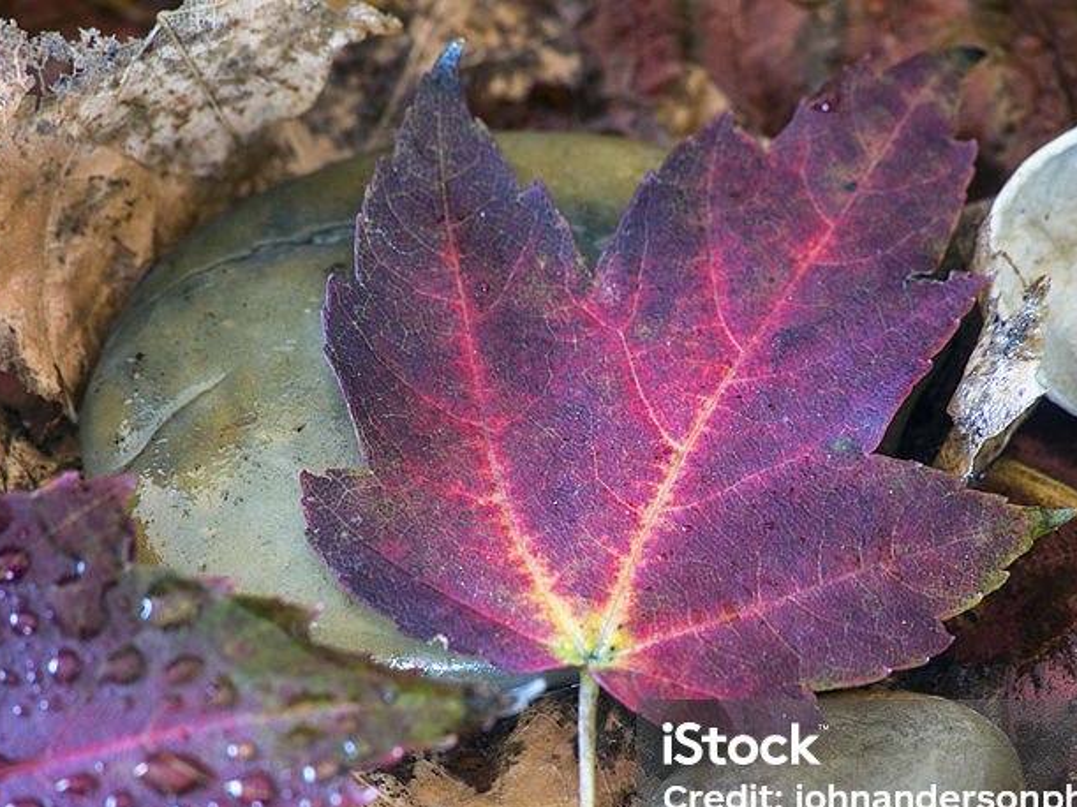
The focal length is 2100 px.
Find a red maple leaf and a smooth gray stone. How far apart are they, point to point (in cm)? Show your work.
Red maple leaf: at (665, 414), depth ≈ 18.9 cm
Smooth gray stone: at (275, 388), depth ≈ 20.7 cm
Offset in the image plane ≈ 3.7 cm
Depth offset = 20.7 - 18.9 = 1.8 cm
Distance = √(offset in the image plane² + depth offset²) = √(3.7² + 1.8²) = 4.1 cm
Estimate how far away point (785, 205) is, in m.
0.196
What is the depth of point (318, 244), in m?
0.223
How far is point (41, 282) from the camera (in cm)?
22.2
